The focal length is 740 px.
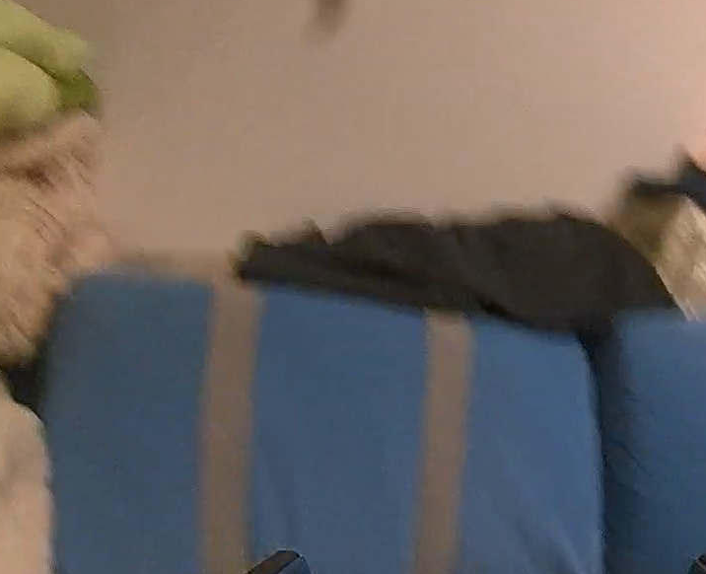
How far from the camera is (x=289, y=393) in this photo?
2.112 ft

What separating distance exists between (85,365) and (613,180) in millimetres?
742

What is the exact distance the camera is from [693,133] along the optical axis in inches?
38.71

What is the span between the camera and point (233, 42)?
95.9 cm

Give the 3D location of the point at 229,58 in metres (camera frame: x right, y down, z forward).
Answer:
(-0.177, -0.312, 0.962)

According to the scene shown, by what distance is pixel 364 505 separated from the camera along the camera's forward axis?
63.7 cm

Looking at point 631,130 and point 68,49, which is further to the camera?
point 631,130

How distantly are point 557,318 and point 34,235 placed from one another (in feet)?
1.71

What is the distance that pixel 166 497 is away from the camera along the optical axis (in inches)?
23.80

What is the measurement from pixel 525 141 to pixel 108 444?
0.68 metres

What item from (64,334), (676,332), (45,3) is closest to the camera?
(64,334)

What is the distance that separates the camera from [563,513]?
0.67 meters

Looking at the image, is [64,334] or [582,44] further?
[582,44]

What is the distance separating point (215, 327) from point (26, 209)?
217 mm

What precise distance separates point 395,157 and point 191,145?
278 millimetres

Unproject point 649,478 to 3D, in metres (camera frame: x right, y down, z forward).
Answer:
(0.299, 0.193, 0.682)

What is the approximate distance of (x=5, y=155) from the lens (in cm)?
67.1

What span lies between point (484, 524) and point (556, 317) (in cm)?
22.6

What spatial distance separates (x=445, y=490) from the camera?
65.2 cm

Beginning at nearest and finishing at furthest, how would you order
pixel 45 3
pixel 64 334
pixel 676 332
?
pixel 64 334
pixel 676 332
pixel 45 3

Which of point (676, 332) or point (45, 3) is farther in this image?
point (45, 3)

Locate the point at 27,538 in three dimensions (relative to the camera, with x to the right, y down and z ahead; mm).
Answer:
(-277, 191, 535)

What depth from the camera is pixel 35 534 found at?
1.793 feet
